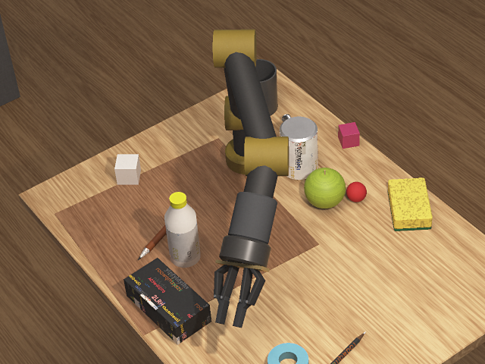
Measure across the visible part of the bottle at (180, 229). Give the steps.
Real size ≈ 5.8 cm
Edges: (166, 231), (197, 227)
Size in pixels = √((197 - 166)² + (231 - 227)²) = 31 px
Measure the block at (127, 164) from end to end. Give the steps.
Real size ≈ 5.9 cm
Edges: (127, 154), (127, 183)
Size in pixels = 183 - 154 = 29 px
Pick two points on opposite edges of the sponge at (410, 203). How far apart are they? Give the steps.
Real size ≈ 7.5 cm
Edges: (390, 207), (429, 201)
Size in pixels = √((429 - 390)² + (207 - 201)²) = 39 px
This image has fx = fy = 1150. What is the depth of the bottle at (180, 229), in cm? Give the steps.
Depth = focal length × real size / size in pixels = 1150 × 5.8 / 31 = 215.2 cm
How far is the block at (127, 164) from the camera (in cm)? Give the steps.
Depth = focal length × real size / size in pixels = 1150 × 5.9 / 29 = 234.0 cm
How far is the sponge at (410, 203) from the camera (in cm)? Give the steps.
Depth = focal length × real size / size in pixels = 1150 × 7.5 / 39 = 221.2 cm
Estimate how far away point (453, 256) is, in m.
2.130
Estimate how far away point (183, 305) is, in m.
2.017
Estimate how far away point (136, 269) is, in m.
2.146
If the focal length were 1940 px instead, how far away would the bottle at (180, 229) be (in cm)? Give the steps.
Depth = focal length × real size / size in pixels = 1940 × 5.8 / 31 = 363.0 cm
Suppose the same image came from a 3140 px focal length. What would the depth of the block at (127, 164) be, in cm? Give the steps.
Depth = focal length × real size / size in pixels = 3140 × 5.9 / 29 = 638.8 cm
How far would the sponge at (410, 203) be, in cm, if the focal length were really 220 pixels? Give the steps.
Depth = focal length × real size / size in pixels = 220 × 7.5 / 39 = 42.3 cm
